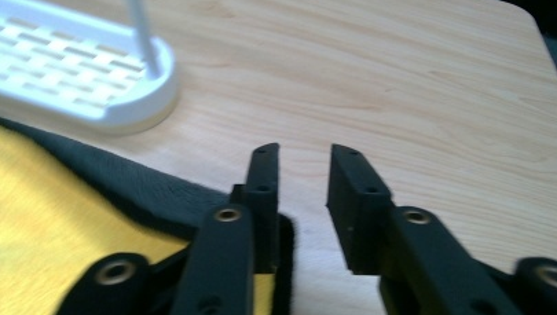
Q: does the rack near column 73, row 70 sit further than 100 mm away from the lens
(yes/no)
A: Yes.
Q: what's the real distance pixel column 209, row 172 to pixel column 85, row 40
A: About 125 mm.
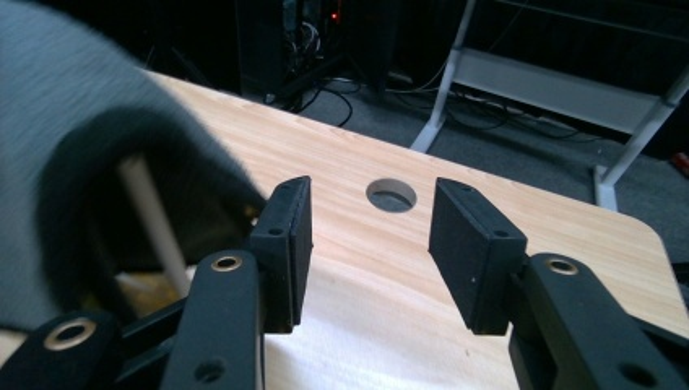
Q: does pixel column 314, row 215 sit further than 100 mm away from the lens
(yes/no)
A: Yes.
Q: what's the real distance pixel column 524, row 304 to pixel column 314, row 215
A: About 256 mm.
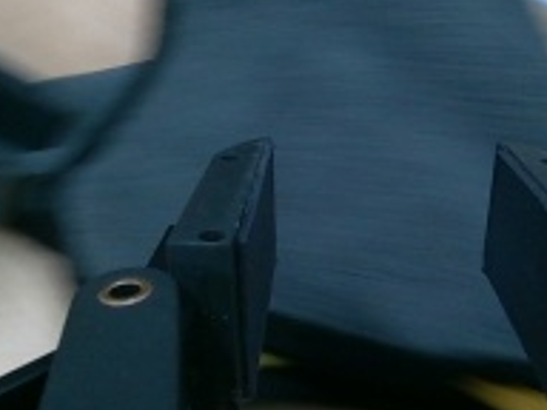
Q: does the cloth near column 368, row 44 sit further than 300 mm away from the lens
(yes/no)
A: No.
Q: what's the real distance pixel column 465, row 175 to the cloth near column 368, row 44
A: About 66 mm.
